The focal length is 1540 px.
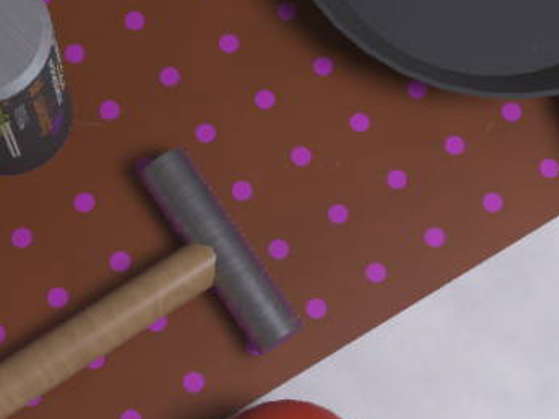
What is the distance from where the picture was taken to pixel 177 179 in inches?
30.27

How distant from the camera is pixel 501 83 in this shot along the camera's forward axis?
794 mm

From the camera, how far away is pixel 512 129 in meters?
0.813

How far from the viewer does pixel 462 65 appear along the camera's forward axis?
0.816 metres

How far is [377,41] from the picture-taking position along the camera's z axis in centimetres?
80.0

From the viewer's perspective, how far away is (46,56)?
68.5cm

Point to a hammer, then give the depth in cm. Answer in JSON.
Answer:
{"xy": [0, 392], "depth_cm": 73.8}
